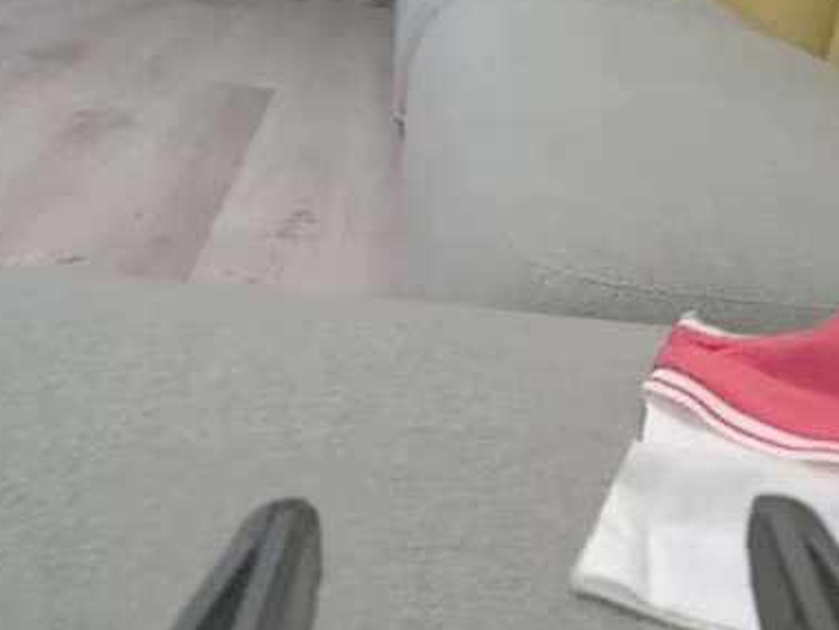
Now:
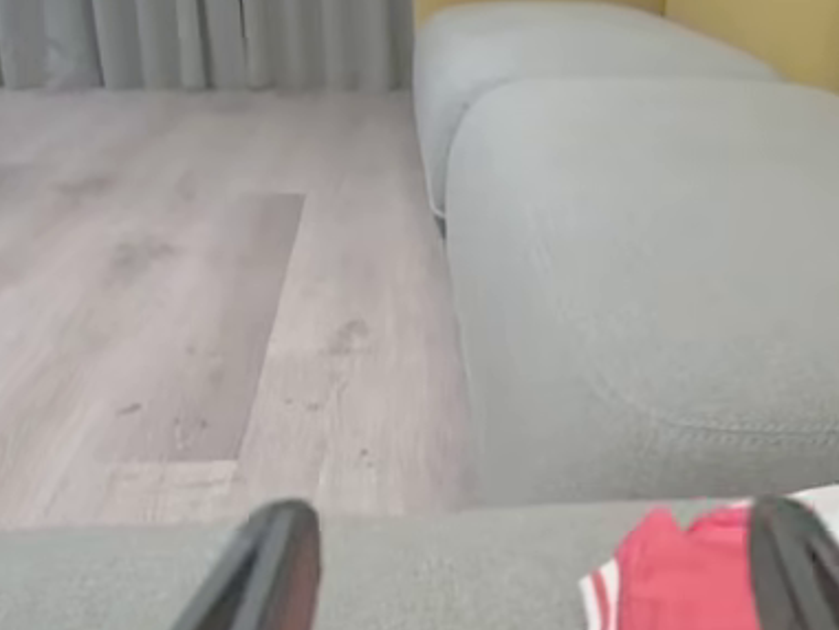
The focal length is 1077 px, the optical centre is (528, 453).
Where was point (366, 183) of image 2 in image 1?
[336, 88]
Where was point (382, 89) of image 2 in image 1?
[366, 3]
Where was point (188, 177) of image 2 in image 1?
[159, 59]
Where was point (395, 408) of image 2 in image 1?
[330, 292]
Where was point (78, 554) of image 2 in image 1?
out of view
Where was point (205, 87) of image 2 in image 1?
out of view
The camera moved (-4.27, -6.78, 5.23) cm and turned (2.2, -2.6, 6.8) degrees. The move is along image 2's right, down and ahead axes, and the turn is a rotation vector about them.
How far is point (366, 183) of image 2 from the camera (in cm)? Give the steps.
Match in image 1: (336, 88)
Lens distortion: small
With the camera's turn undone = (336, 88) rotated by (-2.2, 2.6, -6.8) degrees = (349, 158)
Shift in y = 158 - 183 = -25 px
Pixels from centre = 158 - 453 = -295 px
Depth = (focal length * move down - pixels from centre * move ahead) / shift = (1077 * (-6.78) - (-295) * 5.23) / (-25) = (-7302.06 - (-1542.85)) / (-25) = -5759.21 / (-25) = 230.4 cm
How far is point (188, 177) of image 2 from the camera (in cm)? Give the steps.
Match in image 1: (159, 59)
Lens distortion: small
With the camera's turn undone = (159, 59) rotated by (-2.2, 2.6, -6.8) degrees = (177, 153)
Shift in y = 153 - 177 = -24 px
Pixels from centre = 153 - 453 = -300 px
Depth = (focal length * move down - pixels from centre * move ahead) / shift = (1077 * (-6.78) - (-300) * 5.23) / (-24) = (-7302.06 - (-1569)) / (-24) = -5733.06 / (-24) = 238.9 cm
